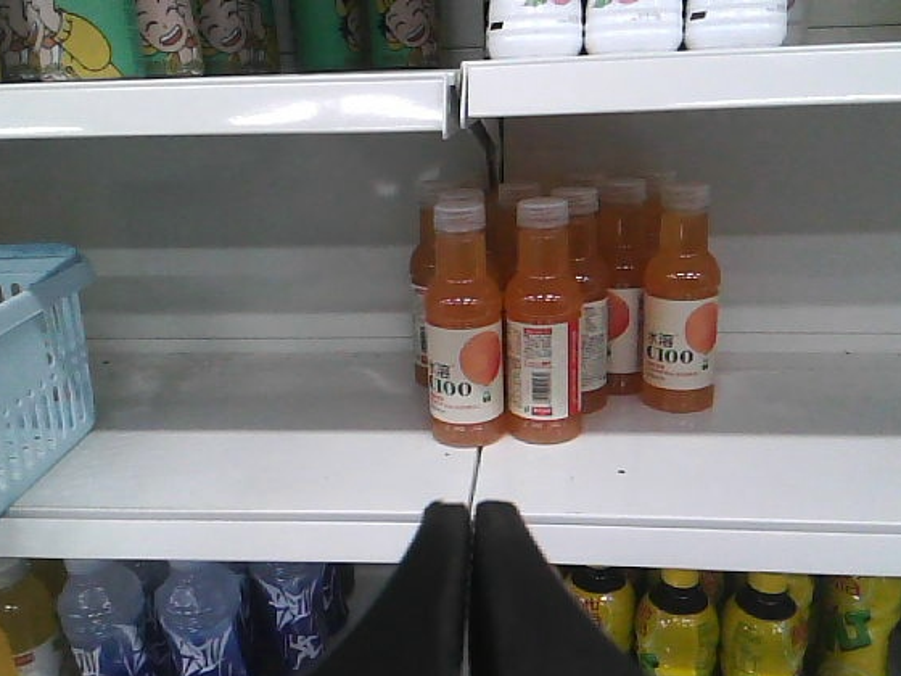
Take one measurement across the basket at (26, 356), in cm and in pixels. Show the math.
Actual size ≈ 21.1 cm
Endpoints: (26, 245), (26, 490)
Apparent size = 490 - 245 = 245 px
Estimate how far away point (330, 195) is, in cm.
84.2
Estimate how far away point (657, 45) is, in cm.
51.5
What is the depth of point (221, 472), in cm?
63.7
